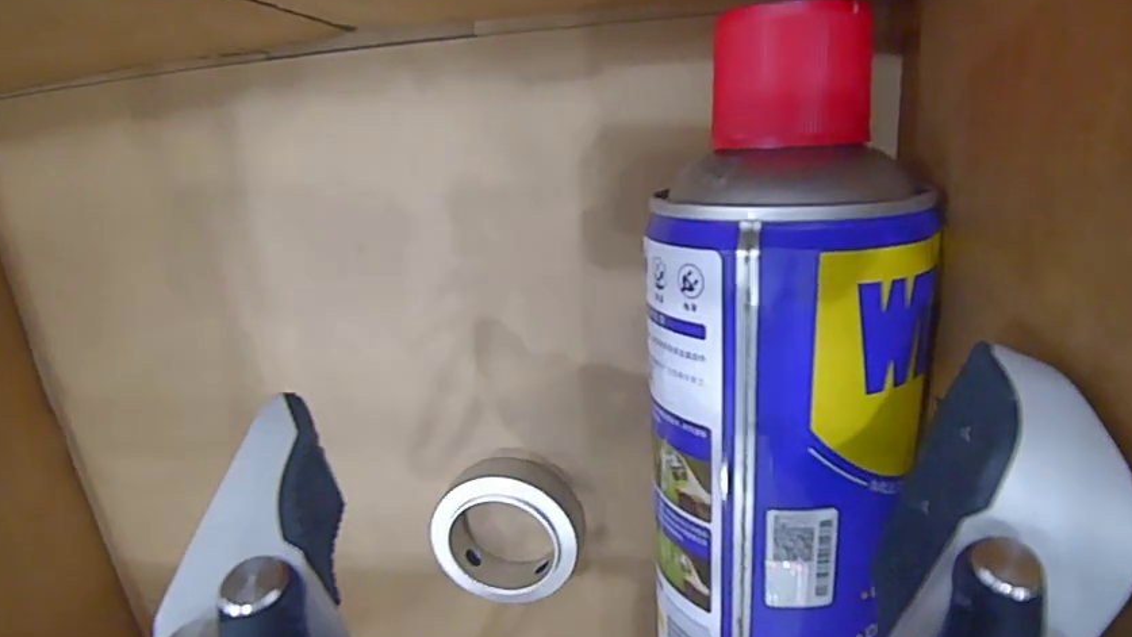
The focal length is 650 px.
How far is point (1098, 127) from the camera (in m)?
0.085
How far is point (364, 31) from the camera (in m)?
0.173
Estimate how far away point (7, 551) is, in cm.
21.6
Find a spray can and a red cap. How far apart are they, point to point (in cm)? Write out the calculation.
Spray can: pixel (790, 256), depth ≈ 12.1 cm
Red cap: pixel (790, 62), depth ≈ 12.5 cm
Gap across the image ≈ 3.9 cm
Depth gap = 12.5 - 12.1 = 0.4 cm
Total distance = √(gap across the image² + depth gap²) = √(3.9² + 0.4²) = 3.9 cm
